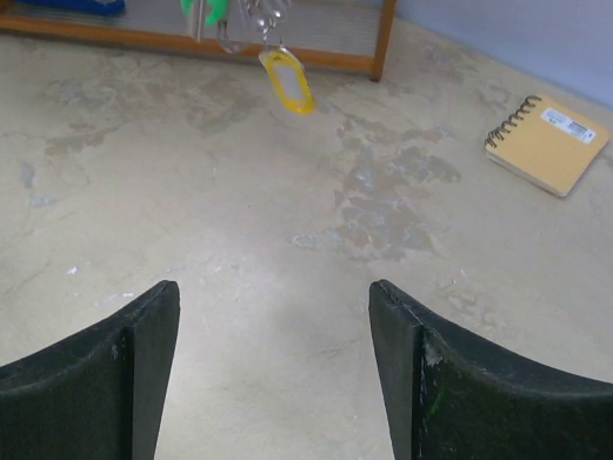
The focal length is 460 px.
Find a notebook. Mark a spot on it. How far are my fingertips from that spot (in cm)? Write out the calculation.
Where the fingertips would meet: at (273, 289), depth ≈ 15.0 cm
Notebook: at (545, 142), depth ≈ 43.3 cm
Forward = object depth - fingertip depth = 43.3 - 15.0 = 28.3 cm
Right of the fingertips ≈ 25.5 cm
Down from the fingertips ≈ -10.8 cm
Total distance = sqrt(forward^2 + right^2 + down^2) = sqrt(28.3^2 + 25.5^2 + (-10.8)^2) = 39.6 cm
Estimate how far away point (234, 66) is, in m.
0.518
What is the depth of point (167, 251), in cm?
38.6
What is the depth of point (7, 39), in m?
0.555
